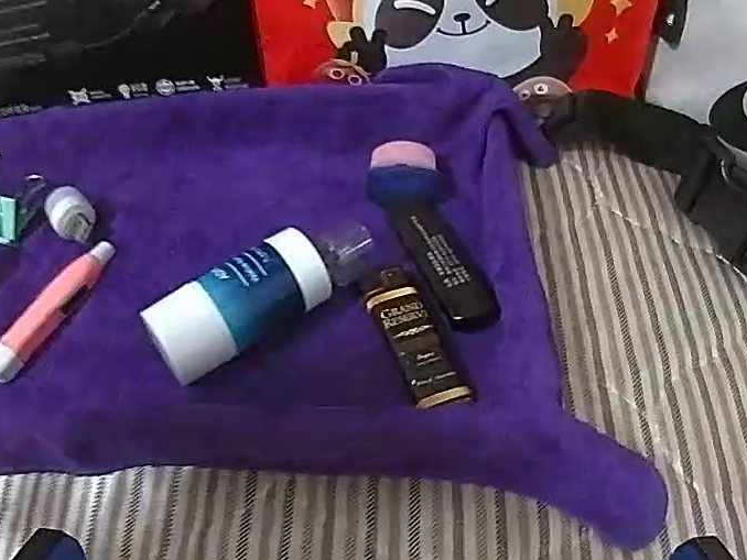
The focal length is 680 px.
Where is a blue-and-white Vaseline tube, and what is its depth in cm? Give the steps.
Location: (281, 277)
Edges: (240, 252), (285, 327)
Apparent span = √((285 - 240)² + (327 - 252)²) = 87 px
True span ≈ 3.6 cm
Distance from the camera = focal length · true span / apparent span = 680 · 3.6 / 87 = 28.1 cm
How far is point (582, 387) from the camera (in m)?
0.277
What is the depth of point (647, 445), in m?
0.259
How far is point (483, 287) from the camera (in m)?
0.292
